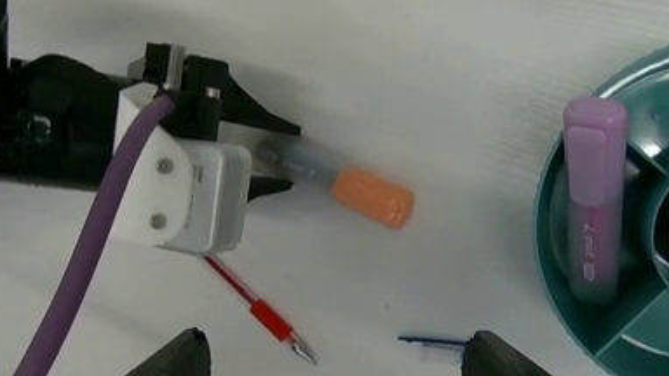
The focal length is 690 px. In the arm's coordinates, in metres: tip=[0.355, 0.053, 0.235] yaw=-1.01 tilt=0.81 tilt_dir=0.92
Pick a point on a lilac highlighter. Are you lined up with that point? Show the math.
Lilac highlighter: pixel (593, 119)
Spot straight below the gripper: (493, 237)
Offset right in the picture ≈ 0.051 m
Offset up in the picture ≈ 0.057 m
Picture right, in the arm's axes = (cos(yaw), sin(yaw)) = (cos(-1.01), sin(-1.01)) = (0.532, -0.847)
Picture up, in the arm's axes = (-sin(yaw), cos(yaw)) = (0.847, 0.532)
Move = offset right × picture right + offset up × picture up = 0.051 × (0.532, -0.847) + 0.057 × (0.847, 0.532) = (0.075, -0.013) m
Goal = tip + move = (0.355, 0.053) + (0.075, -0.013) = (0.430, 0.040) m
Distance to move = √(0.075² + (-0.013)²) = 0.076 m
Lined up (within 0.02 m)? 0.076 ≥ 0.02, so no
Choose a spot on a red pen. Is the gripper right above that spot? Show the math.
Red pen: pixel (279, 328)
Spot straight below the gripper: (493, 237)
Offset right in the picture ≈ -0.131 m
Offset up in the picture ≈ -0.060 m
Picture right, in the arm's axes = (cos(yaw), sin(yaw)) = (cos(-1.01), sin(-1.01)) = (0.532, -0.847)
Picture up, in the arm's axes = (-sin(yaw), cos(yaw)) = (0.847, 0.532)
Move = offset right × picture right + offset up × picture up = -0.131 × (0.532, -0.847) + (-0.060) × (0.847, 0.532) = (-0.121, 0.079) m
Goal = tip + move = (0.355, 0.053) + (-0.121, 0.079) = (0.234, 0.132) m
Distance to move = √((-0.121)² + 0.079²) = 0.145 m
Lined up (within 0.02 m)? 0.145 ≥ 0.02, so no
